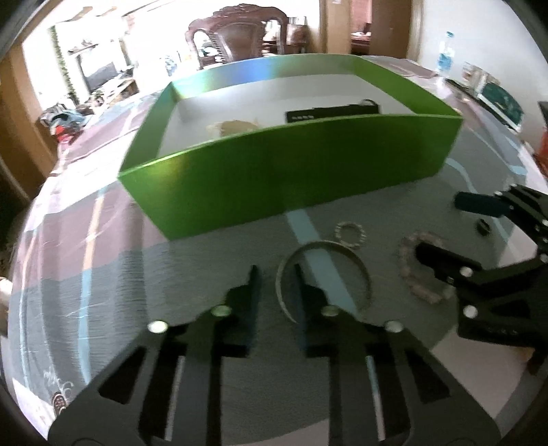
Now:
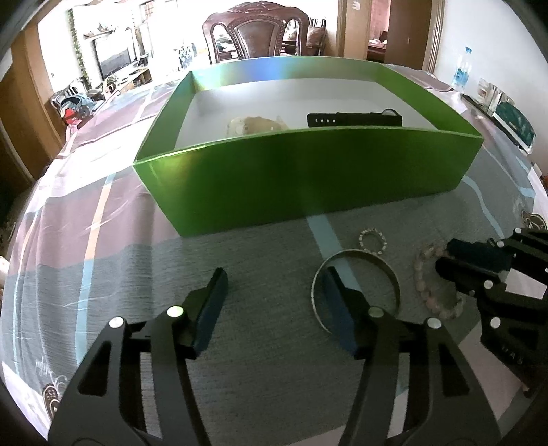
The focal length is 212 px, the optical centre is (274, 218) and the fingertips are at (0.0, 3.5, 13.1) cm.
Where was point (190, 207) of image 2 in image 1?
[174, 210]
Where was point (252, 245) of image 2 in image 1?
[235, 243]
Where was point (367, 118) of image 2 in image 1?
[344, 111]
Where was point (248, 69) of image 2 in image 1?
[228, 73]
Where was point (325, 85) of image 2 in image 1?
[305, 83]
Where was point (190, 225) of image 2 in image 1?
[176, 228]
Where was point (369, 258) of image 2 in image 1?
[344, 251]
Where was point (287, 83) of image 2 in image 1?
[267, 84]
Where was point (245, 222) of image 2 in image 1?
[228, 221]
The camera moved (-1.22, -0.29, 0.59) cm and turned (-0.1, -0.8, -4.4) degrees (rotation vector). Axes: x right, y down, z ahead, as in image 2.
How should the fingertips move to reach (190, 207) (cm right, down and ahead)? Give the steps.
Match in image 1: (174, 210)
Lens distortion: too large to triangulate
Estimated depth ~ 12.2 cm
Right of the camera ~ -5.1 cm
Down from the camera ~ -0.7 cm
From the fingertips = (right, down, depth) - fingertips = (-5.1, -0.7, 12.2) - (0.0, 3.5, 13.1) = (-5.1, -4.2, -0.9) cm
Between the fingers? no
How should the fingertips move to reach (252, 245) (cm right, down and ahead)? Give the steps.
Match in image 1: (235, 243)
Lens distortion: small
With the camera's turn undone = (235, 243) rotated by (0.1, 0.8, 4.4) degrees = (236, 240)
Parallax in x = 236 - 252 = -16 px
Pixels from centre = 236 - 274 = -38 px
Depth = (focal length * move right - pixels from centre * move ahead) / parallax = (212 * (-1.22) - (-38) * 0.59) / (-16) = (-258.64 - (-22.42)) / (-16) = -236.22 / (-16) = 14.8 cm
Right of the camera = (x - centre x) * depth / focal length = (252 - 274) * 14.8 / 212 = -1.5 cm
Down from the camera = (y - centre y) * depth / focal length = (245 - 218) * 14.8 / 212 = 1.9 cm
From the fingertips = (right, down, depth) - fingertips = (-1.5, 1.9, 14.8) - (0.0, 3.5, 13.1) = (-1.5, -1.6, 1.7) cm
Between the fingers? no
